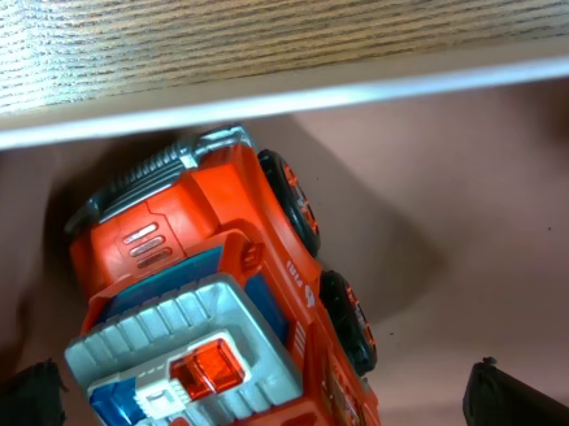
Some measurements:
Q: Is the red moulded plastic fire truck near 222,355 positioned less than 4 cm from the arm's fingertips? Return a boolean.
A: true
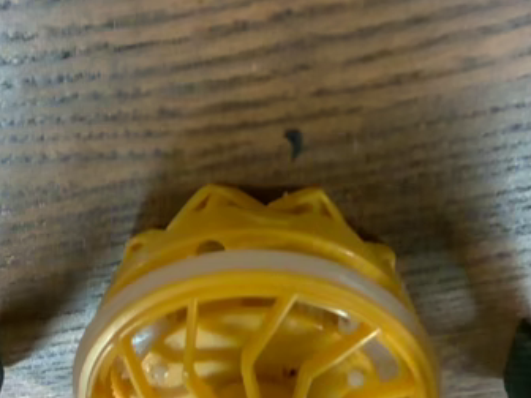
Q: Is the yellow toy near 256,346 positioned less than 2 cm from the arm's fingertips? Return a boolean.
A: false
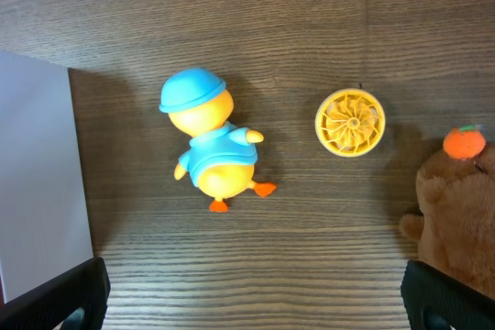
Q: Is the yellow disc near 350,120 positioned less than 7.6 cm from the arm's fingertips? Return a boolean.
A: false
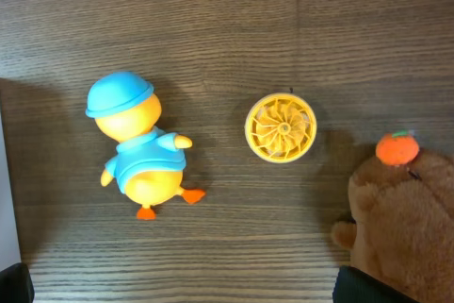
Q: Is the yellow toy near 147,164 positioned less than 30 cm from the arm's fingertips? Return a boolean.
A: true
